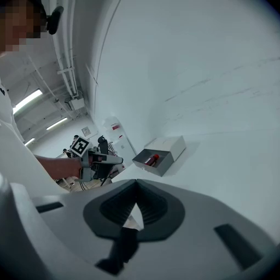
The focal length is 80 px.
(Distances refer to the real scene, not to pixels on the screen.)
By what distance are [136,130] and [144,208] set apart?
3.412ft

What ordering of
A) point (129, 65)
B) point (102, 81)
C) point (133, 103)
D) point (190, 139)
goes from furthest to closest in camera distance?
point (102, 81)
point (133, 103)
point (129, 65)
point (190, 139)

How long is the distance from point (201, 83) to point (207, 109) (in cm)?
14.6

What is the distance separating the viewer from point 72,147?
242mm

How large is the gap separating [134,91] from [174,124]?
0.504m

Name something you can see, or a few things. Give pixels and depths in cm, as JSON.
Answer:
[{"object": "box", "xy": [169, 147], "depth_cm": 41.3}]

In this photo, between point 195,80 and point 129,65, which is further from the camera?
point 129,65

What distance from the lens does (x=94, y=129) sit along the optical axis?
4.379 metres

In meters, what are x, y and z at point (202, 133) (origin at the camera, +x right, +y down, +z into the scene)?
(0.406, -0.040, 0.467)

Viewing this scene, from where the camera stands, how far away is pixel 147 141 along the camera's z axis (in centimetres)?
105.5

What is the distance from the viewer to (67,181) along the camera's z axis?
2443mm

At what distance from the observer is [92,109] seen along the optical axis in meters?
2.807

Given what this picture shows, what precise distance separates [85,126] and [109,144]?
10.365 ft

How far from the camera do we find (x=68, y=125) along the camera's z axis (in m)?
3.695

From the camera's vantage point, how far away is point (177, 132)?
2.068 ft

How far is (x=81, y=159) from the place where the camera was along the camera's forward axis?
23.5 centimetres

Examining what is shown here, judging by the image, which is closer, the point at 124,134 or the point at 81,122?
the point at 124,134

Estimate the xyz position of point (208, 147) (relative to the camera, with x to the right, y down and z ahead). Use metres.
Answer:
(0.336, 0.039, 0.341)
